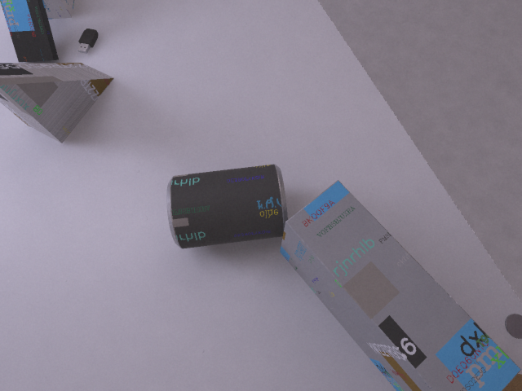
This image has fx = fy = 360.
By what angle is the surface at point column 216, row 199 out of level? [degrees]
7
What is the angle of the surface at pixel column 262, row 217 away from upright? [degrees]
48
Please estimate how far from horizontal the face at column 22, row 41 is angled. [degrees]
44
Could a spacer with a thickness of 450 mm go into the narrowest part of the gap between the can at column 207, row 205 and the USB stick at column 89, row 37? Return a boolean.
false
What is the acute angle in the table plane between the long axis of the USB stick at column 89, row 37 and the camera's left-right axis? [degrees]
77
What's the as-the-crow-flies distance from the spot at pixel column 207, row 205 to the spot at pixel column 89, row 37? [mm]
323
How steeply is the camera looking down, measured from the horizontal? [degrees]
70
